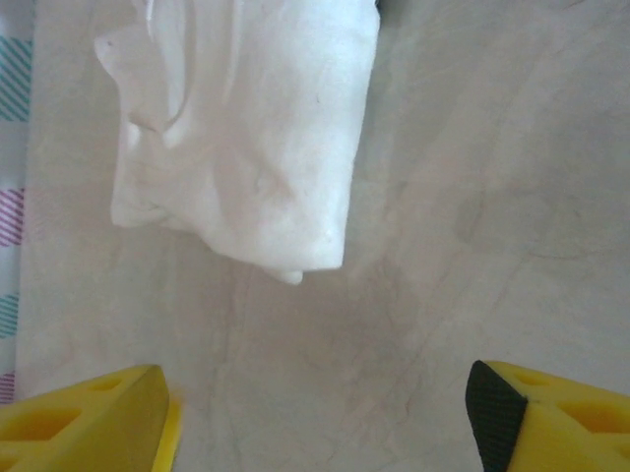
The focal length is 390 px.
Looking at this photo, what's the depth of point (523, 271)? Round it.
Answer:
7 inches
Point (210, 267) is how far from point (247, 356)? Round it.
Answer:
3 inches
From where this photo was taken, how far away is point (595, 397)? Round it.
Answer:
3 inches
